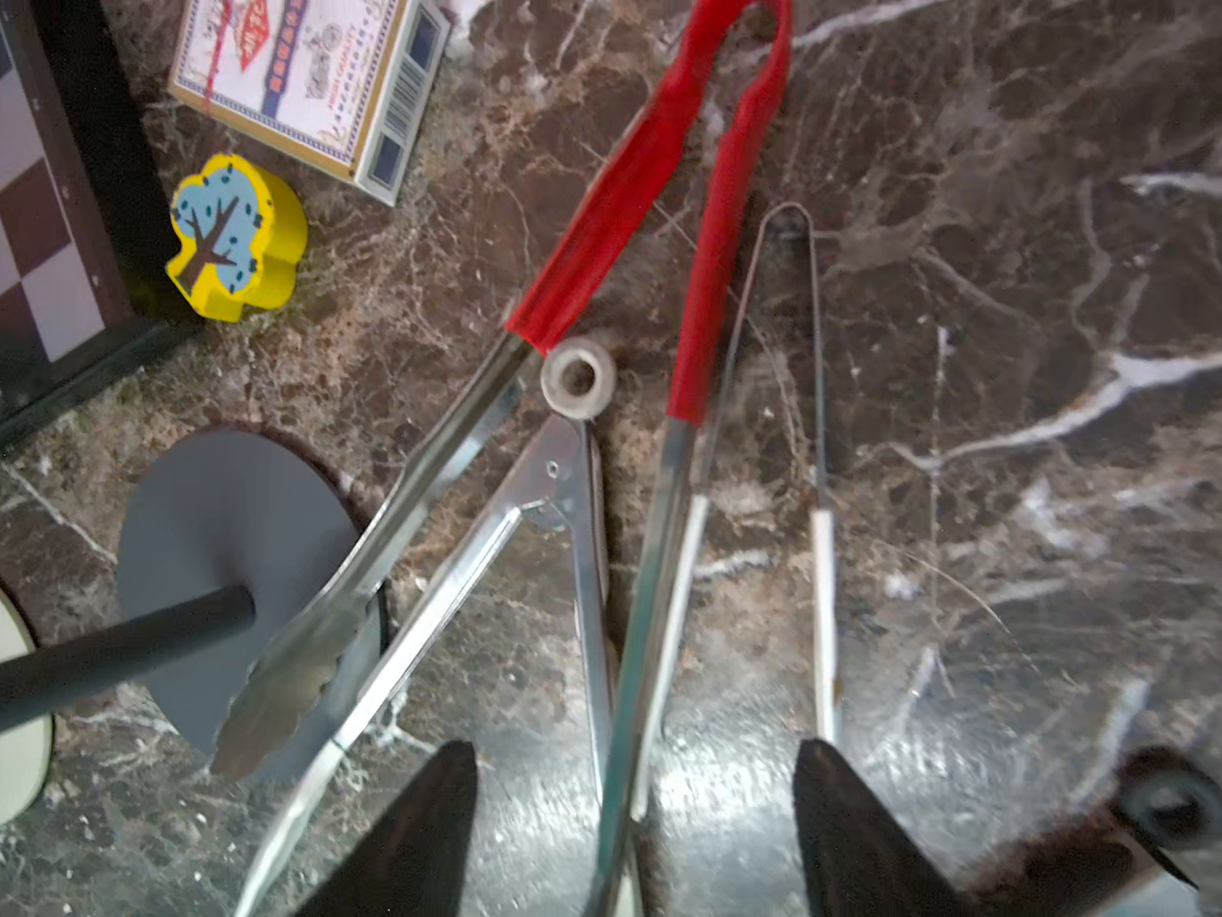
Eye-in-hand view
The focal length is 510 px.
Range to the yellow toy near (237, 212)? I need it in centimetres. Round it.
Approx. 19 centimetres

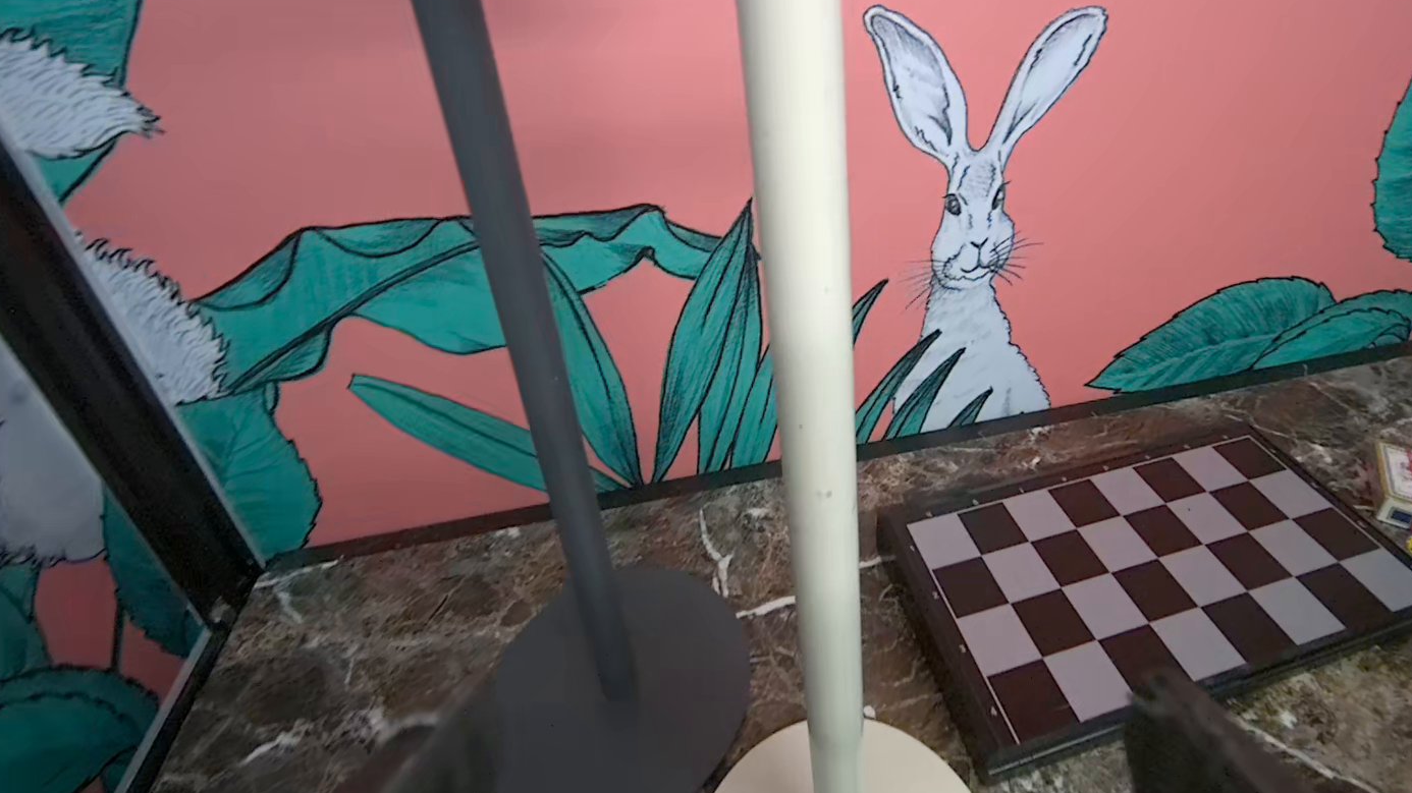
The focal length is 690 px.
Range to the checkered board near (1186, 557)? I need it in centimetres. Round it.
Approx. 39 centimetres

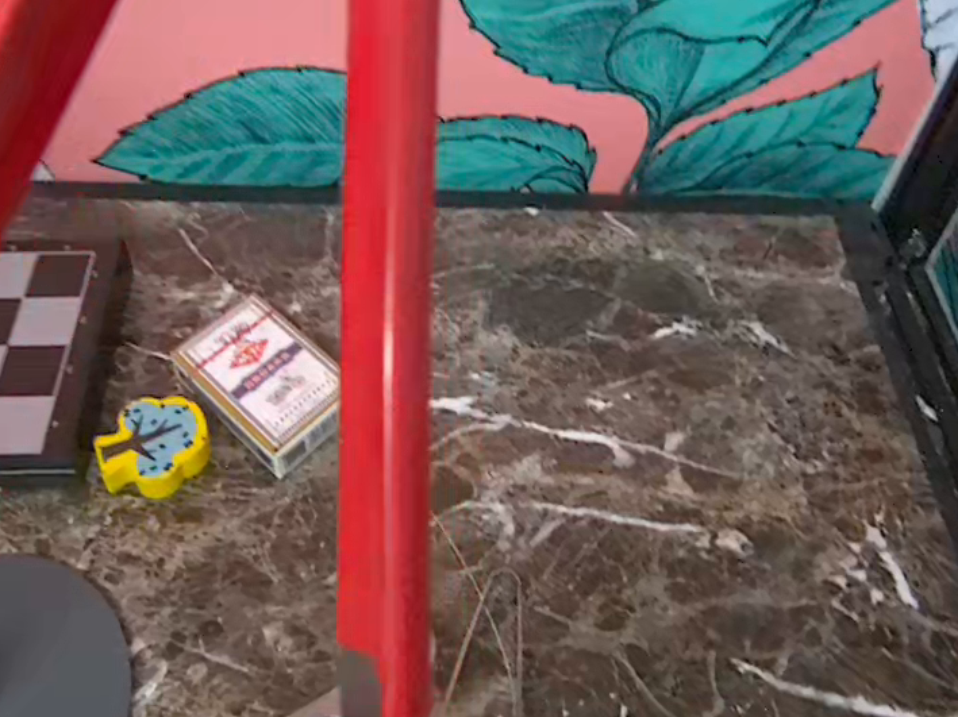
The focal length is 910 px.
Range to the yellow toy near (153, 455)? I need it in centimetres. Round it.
Approx. 45 centimetres

